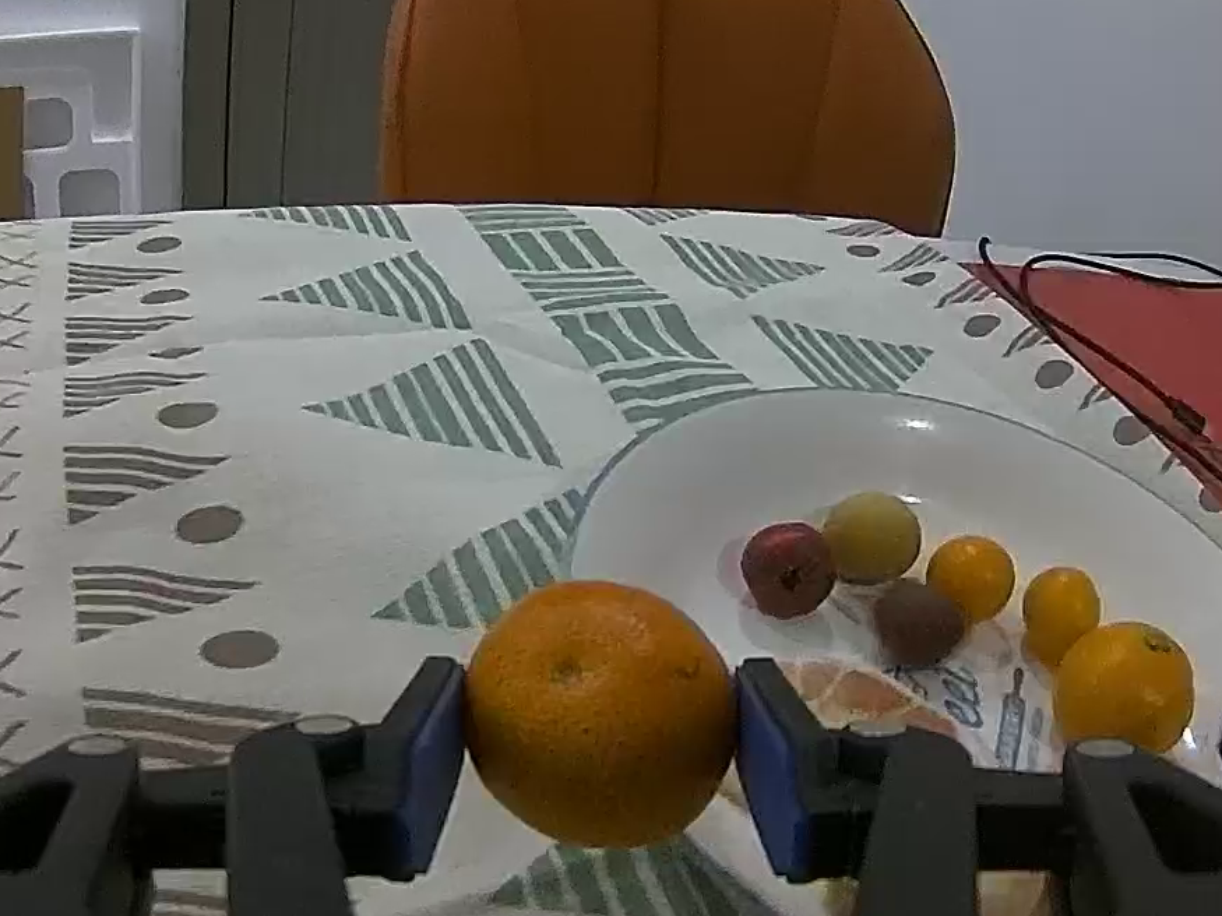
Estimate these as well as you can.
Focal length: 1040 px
Operator: The large orange seen at (597, 690): how wide in inches? Return JSON.
Robot: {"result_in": 1.4}
Operator: From the large orange seen at (597, 690), how far is the white plate seen at (673, 507) in inches? Return JSON.
Robot: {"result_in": 5.3}
Operator: Can you tell me whether the white plate or the large orange seen at (597, 690) is closer to the camera? Return JSON.
Robot: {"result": "large orange"}
